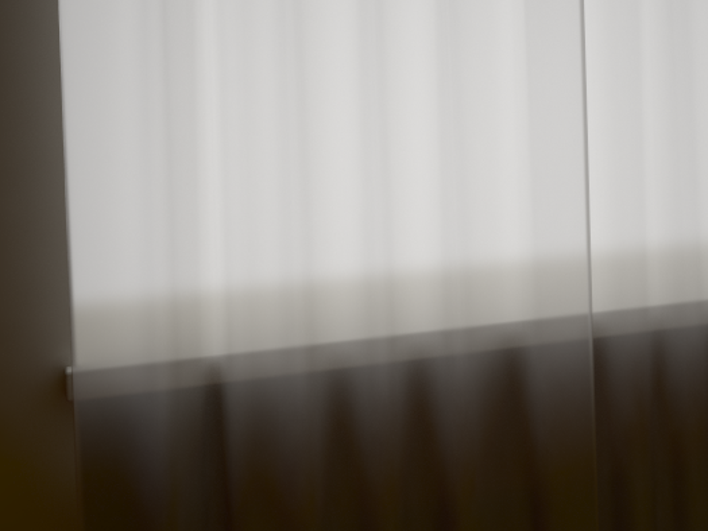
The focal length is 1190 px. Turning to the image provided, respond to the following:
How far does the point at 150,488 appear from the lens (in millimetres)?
1550

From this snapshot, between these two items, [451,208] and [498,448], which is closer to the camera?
[451,208]

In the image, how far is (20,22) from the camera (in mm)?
1522

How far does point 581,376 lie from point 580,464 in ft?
0.40

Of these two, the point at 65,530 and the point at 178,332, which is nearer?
the point at 178,332

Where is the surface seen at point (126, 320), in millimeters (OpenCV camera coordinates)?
(-286, 66, 1532)

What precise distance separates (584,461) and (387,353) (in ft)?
1.09

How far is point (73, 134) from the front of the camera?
1.48 meters

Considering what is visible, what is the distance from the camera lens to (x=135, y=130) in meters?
1.49

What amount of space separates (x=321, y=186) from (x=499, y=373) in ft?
1.22

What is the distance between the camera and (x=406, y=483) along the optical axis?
167 cm

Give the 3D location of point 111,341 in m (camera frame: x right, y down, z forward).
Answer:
(-0.30, 0.09, 1.53)

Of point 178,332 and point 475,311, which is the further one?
point 475,311

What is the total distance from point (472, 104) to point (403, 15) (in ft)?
0.51

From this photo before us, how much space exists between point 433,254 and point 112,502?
1.70 ft

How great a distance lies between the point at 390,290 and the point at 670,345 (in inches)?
17.7

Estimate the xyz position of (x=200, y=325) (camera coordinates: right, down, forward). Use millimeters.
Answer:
(-199, 76, 1581)

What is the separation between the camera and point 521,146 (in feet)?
5.45

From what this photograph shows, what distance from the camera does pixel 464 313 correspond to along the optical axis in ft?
5.32

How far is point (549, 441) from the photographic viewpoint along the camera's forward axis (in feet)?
5.54

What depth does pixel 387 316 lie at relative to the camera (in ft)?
5.23
